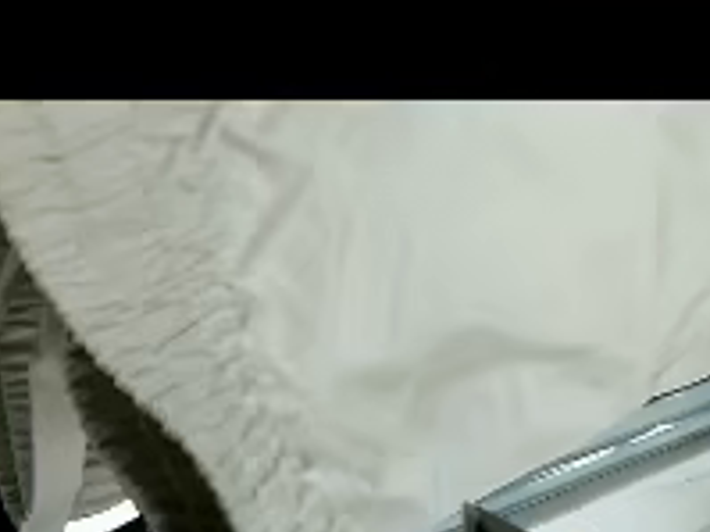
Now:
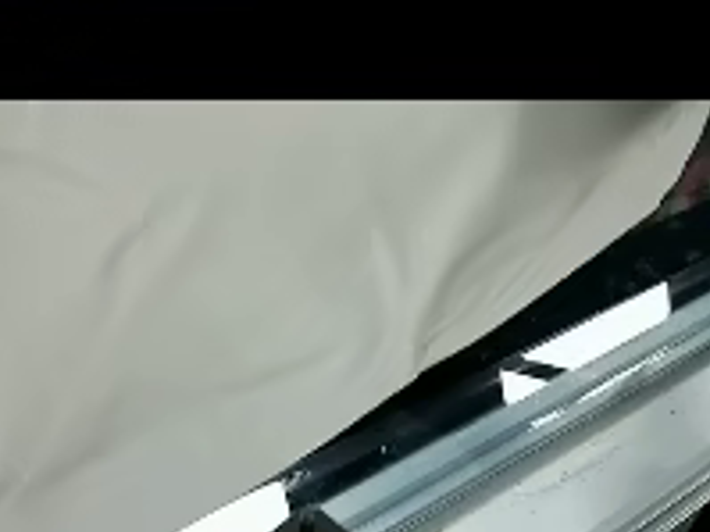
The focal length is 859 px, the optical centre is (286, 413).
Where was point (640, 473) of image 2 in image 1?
out of view
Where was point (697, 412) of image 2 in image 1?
out of view
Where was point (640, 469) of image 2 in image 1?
out of view
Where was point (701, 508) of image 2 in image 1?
out of view
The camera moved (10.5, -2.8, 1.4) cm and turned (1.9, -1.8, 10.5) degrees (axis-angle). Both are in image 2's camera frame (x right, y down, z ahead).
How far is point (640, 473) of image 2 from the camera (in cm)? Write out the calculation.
In image 1: out of view, so can't triangulate
Depth by eye ~ 52.7 cm
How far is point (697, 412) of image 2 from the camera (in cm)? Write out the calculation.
In image 1: out of view, so can't triangulate
Depth by eye ~ 54.6 cm
